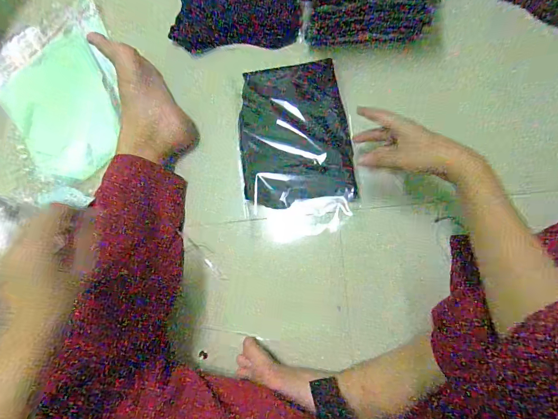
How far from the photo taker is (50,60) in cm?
58.7

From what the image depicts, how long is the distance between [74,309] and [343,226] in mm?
327

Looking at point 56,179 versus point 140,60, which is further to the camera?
point 56,179

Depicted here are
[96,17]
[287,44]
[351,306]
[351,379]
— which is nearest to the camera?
[351,379]

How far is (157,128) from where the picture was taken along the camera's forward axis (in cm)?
49.9

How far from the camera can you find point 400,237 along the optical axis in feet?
1.515

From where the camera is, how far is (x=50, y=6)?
1.923ft

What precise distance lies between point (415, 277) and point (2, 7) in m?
0.750

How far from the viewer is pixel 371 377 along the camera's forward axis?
42.4cm

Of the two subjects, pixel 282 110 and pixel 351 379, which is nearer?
pixel 351 379

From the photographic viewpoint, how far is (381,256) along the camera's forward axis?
469 millimetres

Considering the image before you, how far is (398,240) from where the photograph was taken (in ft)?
1.518

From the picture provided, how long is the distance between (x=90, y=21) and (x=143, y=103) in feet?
0.723

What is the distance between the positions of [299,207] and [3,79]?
52.5 centimetres

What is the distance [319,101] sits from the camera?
504mm

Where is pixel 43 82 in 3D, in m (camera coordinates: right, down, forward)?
(-0.388, -0.209, 0.586)

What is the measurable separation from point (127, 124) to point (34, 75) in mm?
238

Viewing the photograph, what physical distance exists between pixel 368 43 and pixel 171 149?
315 mm

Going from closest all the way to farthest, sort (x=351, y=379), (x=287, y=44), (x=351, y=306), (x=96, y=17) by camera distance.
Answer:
1. (x=351, y=379)
2. (x=351, y=306)
3. (x=287, y=44)
4. (x=96, y=17)

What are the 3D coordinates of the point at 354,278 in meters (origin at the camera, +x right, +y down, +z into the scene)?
(0.102, 0.092, 0.476)

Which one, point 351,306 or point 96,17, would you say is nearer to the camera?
point 351,306

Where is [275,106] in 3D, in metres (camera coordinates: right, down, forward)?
(-0.006, -0.147, 0.504)

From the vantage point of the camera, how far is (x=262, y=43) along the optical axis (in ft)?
1.722
